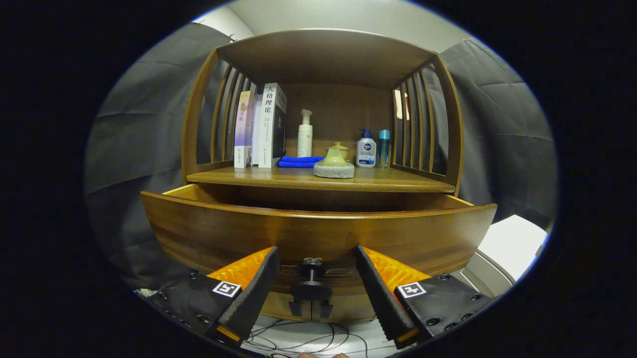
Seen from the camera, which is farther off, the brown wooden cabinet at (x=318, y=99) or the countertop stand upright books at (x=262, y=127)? the brown wooden cabinet
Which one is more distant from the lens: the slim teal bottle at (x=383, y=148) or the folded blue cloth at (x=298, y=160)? the slim teal bottle
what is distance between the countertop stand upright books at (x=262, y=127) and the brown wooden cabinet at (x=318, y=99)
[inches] 11.6 inches
